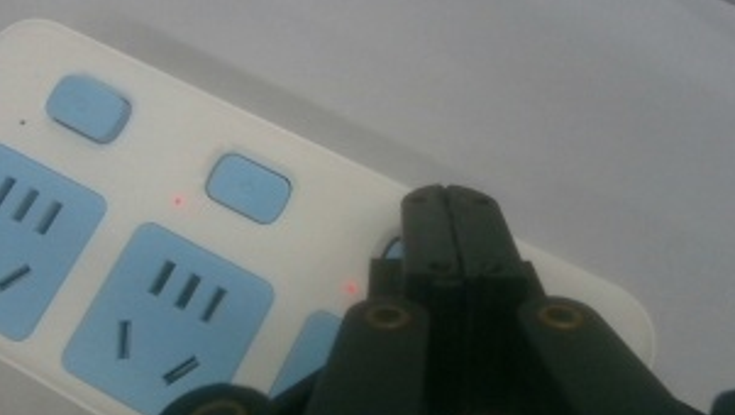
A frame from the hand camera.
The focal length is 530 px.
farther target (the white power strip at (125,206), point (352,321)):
the white power strip at (125,206)
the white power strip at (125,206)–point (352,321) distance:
71 millimeters
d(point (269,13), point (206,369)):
103 millimeters
